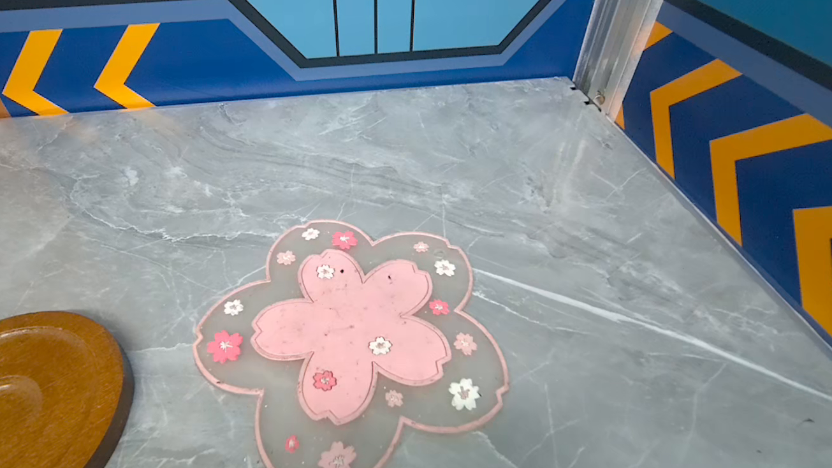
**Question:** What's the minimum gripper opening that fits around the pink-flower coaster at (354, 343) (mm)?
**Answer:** Roughly 128 millimetres.

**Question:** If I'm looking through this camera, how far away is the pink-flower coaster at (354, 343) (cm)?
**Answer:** Roughly 21.9 centimetres.

